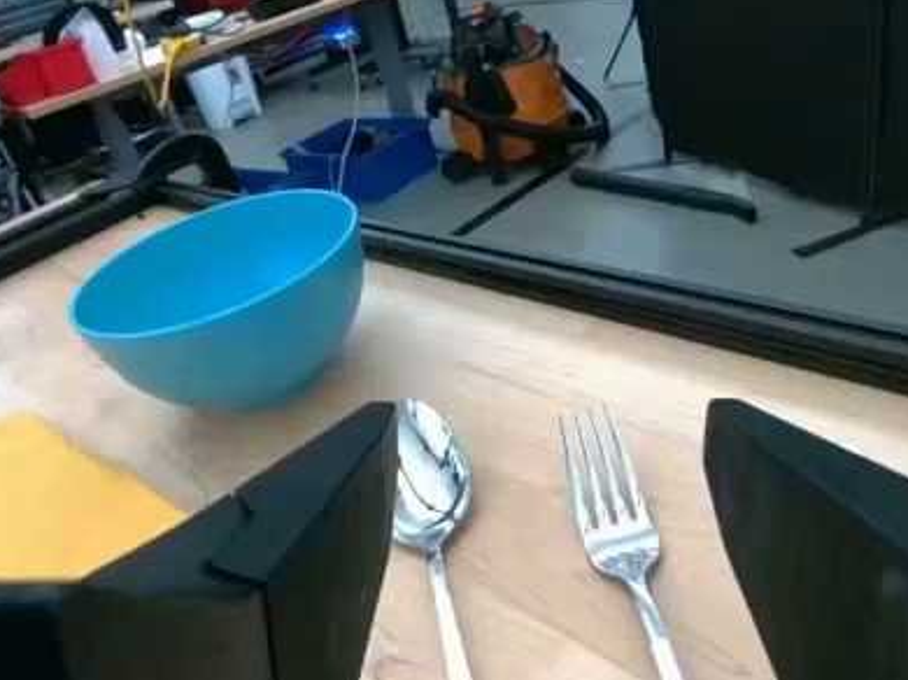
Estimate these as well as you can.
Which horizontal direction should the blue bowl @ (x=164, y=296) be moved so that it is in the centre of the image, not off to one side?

right

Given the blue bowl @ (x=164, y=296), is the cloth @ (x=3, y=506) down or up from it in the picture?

down

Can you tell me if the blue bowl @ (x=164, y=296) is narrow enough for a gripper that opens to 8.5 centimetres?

nope

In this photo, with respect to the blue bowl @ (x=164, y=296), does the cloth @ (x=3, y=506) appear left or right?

left

